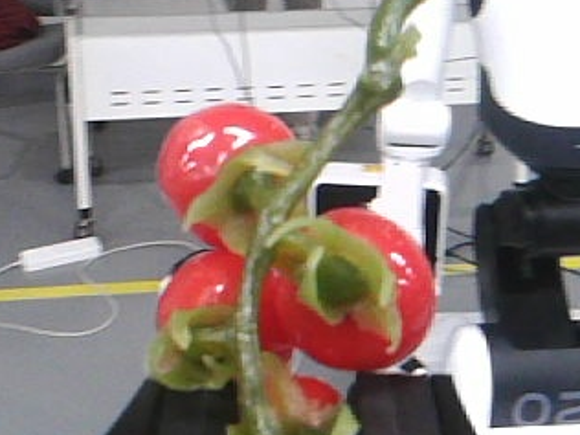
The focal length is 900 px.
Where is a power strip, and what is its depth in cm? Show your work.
Location: (79, 248)
Opposite edges: (19, 262), (101, 246)
Size in the image = sqrt((101 - 19)**2 + (262 - 246)**2) = 84 px
True size ~ 24.2 cm
Distance = focal length * true size / size in the image = 900 * 24.2 / 84 = 259.3 cm
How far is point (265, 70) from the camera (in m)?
2.786
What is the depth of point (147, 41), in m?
2.712
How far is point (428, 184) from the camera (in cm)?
141.5
